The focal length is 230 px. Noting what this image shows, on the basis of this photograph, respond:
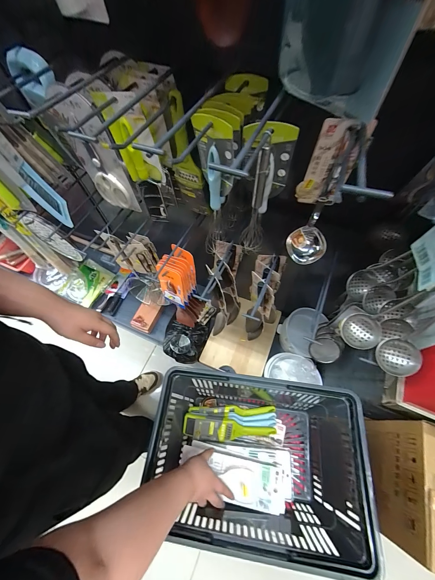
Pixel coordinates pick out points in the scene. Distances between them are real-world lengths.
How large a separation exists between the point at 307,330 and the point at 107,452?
0.867 meters

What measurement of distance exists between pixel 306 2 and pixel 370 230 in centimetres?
53.2

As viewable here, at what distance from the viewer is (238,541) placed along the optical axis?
0.464 meters

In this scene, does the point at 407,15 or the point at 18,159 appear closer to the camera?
the point at 407,15

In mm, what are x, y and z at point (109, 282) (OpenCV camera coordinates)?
(-635, -45, 1369)

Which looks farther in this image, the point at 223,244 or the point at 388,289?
the point at 223,244

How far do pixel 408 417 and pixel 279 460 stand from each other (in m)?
0.340

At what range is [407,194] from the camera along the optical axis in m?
0.485

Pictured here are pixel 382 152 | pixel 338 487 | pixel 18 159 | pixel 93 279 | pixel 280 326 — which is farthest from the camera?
pixel 93 279

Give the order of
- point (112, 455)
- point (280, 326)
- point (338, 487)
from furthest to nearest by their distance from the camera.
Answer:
point (280, 326) > point (338, 487) > point (112, 455)

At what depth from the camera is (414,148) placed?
0.396m

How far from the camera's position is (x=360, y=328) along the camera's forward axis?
0.470 m

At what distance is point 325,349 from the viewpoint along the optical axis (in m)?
0.773

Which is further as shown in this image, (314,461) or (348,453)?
(314,461)

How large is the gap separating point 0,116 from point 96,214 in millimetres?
644

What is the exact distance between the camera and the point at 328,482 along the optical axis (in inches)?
28.21

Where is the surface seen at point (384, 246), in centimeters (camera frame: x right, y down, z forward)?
(42.7, -11.1, 59.5)

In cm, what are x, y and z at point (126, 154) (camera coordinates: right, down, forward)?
(-18.1, -27.2, 46.6)

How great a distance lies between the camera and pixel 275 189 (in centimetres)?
40.5

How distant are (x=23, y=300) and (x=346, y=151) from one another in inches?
22.21

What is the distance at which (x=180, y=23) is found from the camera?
0.409 m

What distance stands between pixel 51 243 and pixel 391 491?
3.951ft

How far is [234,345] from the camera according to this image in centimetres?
116.4
